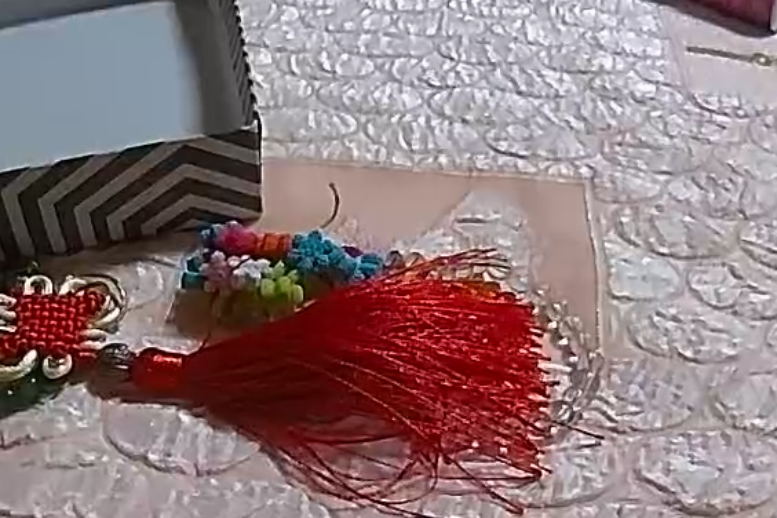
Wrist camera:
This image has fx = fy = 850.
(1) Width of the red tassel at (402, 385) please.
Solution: 5.7 cm
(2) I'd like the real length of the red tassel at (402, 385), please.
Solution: 11.5 cm
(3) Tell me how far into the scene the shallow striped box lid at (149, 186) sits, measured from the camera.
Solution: 26.7 cm
